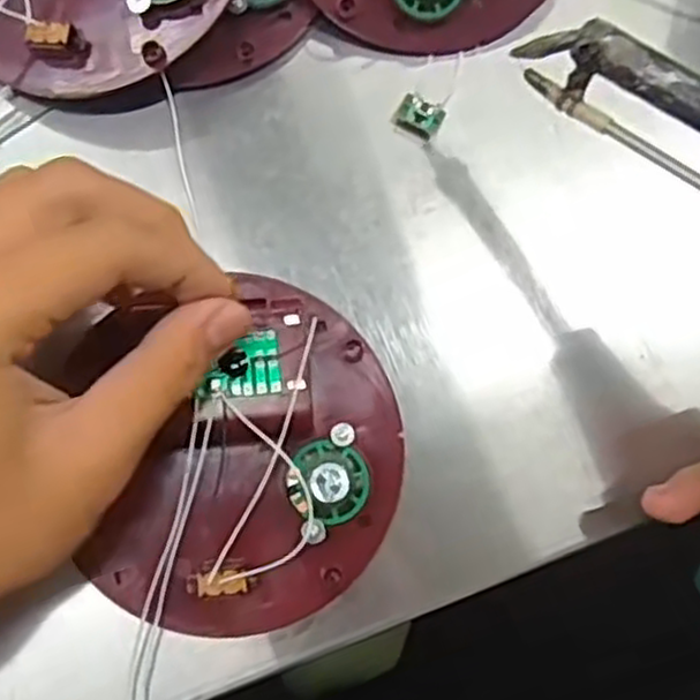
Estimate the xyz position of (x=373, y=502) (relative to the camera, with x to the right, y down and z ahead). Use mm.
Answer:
(8, 53, 292)

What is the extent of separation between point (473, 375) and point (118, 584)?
0.22 m

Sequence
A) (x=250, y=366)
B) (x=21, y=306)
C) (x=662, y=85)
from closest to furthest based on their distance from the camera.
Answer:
(x=21, y=306) → (x=662, y=85) → (x=250, y=366)

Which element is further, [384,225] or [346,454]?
[384,225]

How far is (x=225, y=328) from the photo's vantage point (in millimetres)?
246

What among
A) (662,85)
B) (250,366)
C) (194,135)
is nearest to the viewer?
(662,85)

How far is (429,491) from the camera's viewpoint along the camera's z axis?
447 mm

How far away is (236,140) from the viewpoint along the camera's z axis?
1.345 feet

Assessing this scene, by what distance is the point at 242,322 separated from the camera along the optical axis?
9.82 inches

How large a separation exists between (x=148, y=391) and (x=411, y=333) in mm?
227

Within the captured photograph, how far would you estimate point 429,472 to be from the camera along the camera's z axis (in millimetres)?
446

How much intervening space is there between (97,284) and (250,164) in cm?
21.7

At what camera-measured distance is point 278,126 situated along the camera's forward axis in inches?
16.11

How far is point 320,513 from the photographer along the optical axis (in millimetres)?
284

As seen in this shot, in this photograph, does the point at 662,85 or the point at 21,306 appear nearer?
the point at 21,306

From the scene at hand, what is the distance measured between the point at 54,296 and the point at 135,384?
36mm

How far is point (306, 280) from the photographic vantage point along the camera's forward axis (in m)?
0.44

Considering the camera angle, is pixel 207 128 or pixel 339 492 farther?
pixel 207 128

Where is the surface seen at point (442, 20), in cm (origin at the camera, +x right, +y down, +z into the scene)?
(3.4, -12.4, 31.9)

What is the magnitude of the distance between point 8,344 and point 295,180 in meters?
0.25

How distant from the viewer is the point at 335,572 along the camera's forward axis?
28.6cm

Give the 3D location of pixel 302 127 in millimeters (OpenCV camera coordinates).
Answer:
(-24, -109, 411)

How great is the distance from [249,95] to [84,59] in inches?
4.68
